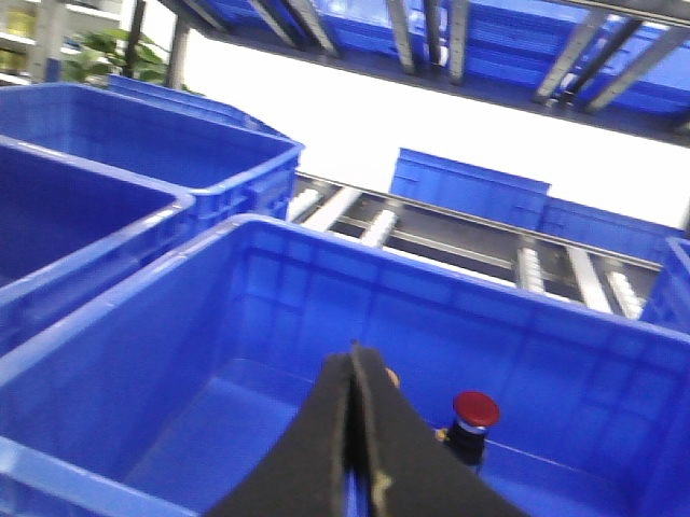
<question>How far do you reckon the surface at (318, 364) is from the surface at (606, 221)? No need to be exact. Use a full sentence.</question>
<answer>The distance separating the surface at (318, 364) and the surface at (606, 221) is roughly 1.11 meters.</answer>
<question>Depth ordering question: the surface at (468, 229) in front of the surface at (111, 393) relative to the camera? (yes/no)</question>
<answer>no</answer>
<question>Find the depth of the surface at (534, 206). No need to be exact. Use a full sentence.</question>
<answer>Measured from the camera, the surface at (534, 206) is 1.22 meters away.</answer>
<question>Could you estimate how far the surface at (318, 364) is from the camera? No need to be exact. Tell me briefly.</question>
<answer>The surface at (318, 364) is at a depth of 0.51 meters.</answer>
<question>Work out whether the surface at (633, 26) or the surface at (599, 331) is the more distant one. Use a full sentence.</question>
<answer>Seen from the camera, of the surface at (633, 26) and the surface at (599, 331) the further one is the surface at (633, 26).</answer>
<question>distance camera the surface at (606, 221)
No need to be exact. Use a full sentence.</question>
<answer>The surface at (606, 221) has a depth from the camera of 1.36 meters.</answer>
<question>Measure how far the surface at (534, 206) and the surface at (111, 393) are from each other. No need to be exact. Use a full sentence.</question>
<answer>The distance from the surface at (534, 206) to the surface at (111, 393) is 1.07 meters.</answer>
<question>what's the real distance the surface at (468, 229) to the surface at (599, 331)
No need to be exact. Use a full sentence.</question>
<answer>As the crow flies, the surface at (468, 229) to the surface at (599, 331) is 0.63 meters.</answer>
